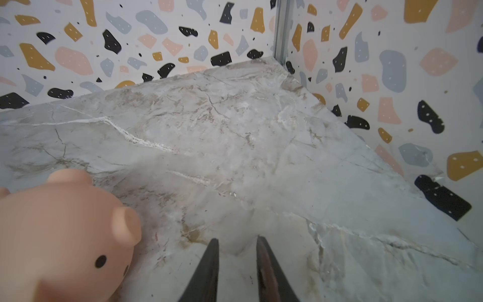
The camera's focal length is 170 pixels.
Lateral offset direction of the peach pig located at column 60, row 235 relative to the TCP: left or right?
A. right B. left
B
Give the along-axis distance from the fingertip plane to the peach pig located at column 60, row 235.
9 mm.
